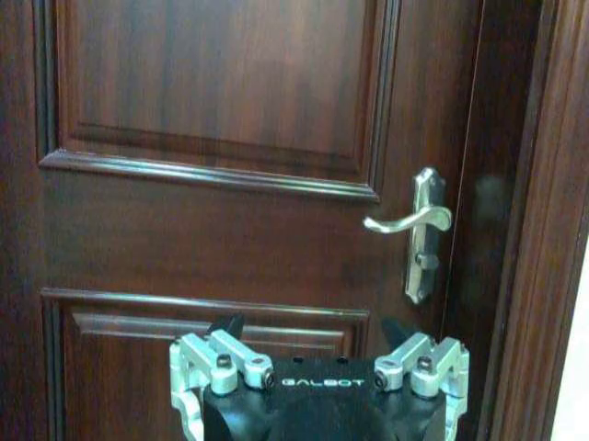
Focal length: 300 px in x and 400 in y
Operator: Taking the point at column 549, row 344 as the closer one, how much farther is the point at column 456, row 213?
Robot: 9.0 centimeters
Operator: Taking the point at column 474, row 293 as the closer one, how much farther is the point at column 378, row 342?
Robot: 6.9 centimeters
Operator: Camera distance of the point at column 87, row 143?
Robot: 38.0 centimeters
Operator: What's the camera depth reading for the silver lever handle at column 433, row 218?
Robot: 39.9 centimeters
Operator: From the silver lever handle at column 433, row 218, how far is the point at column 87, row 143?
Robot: 45.3 centimeters
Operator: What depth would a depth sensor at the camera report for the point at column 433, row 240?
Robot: 42.0 centimeters
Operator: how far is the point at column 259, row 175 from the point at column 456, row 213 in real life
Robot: 28.1 centimeters
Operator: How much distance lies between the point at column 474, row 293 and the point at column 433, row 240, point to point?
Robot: 7.2 centimeters
